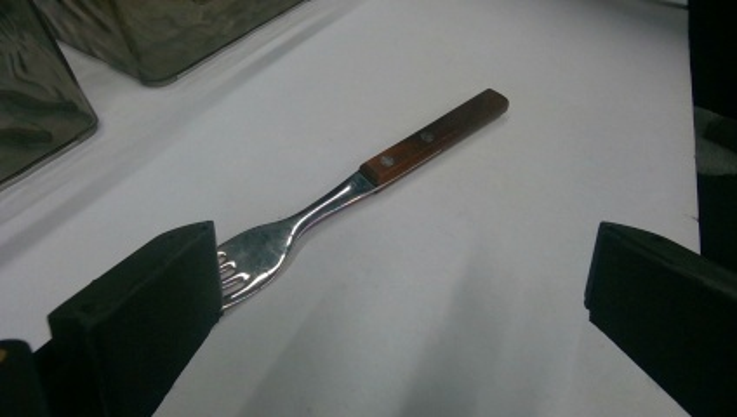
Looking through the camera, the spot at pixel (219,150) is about 17 cm away.
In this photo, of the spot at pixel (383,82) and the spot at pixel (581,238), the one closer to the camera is the spot at pixel (581,238).
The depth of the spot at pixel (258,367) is 12 cm.
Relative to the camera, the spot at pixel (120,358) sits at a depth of 6 cm.
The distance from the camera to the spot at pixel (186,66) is 20 cm.
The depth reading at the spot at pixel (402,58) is 24 cm.
